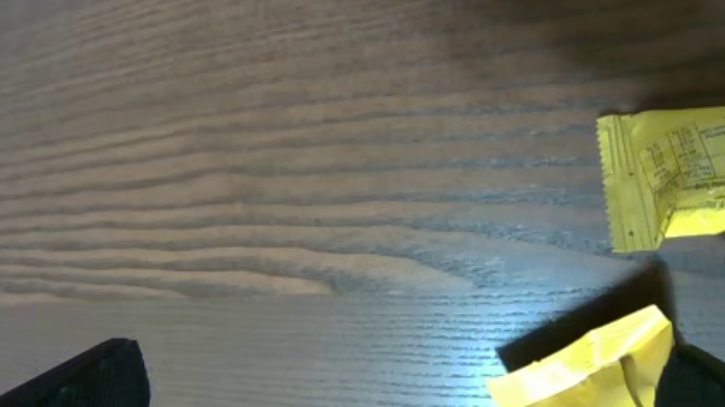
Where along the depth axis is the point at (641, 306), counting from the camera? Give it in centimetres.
around 19 centimetres
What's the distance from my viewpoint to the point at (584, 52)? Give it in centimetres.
around 18 centimetres
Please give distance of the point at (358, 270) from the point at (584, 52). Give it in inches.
around 5 inches
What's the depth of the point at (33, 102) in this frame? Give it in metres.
around 0.29 metres
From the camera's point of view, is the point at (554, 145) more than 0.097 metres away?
yes
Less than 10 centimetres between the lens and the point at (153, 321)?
no
